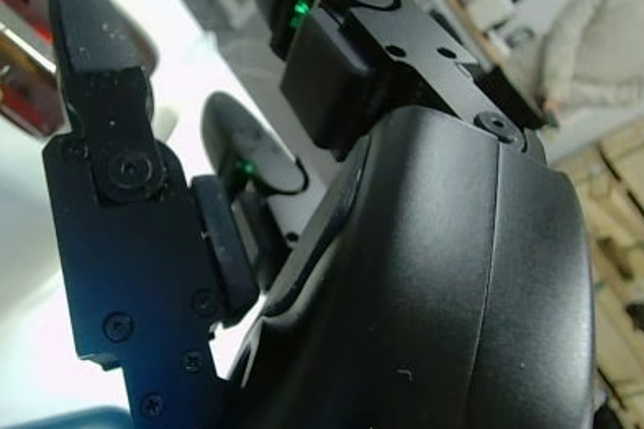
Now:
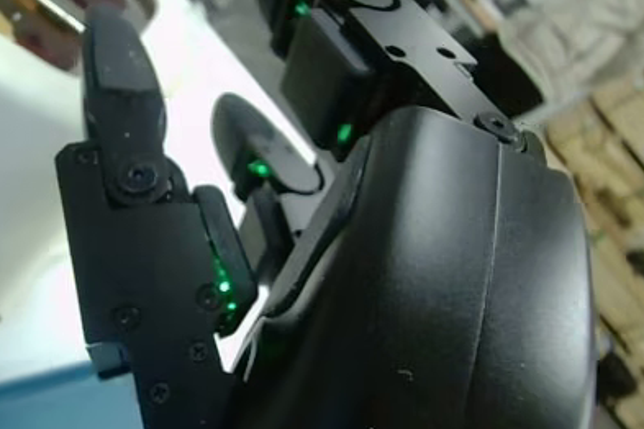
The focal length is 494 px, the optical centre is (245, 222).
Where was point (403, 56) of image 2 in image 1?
on the gripper
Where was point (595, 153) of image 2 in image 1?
[600, 201]
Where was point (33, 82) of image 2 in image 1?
[5, 155]
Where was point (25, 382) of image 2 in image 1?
out of view
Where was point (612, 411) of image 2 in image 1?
out of view
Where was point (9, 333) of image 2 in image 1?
out of view
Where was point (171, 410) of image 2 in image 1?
on the gripper
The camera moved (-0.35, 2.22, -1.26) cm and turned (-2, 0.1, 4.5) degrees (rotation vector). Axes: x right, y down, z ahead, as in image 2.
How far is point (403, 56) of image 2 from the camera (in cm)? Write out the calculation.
In image 1: it moves with the camera, so can't triangulate
Estimated depth ~ 9.4 cm
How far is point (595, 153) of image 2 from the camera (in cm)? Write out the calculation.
In image 1: (600, 201)
Lens distortion: small
Without the rotation = (600, 201) rotated by (2, -0.1, -4.5) degrees = (596, 156)
Disparity in y = 156 - 153 = 3 px, too small to triangulate
Estimated depth ~ 284.7 cm
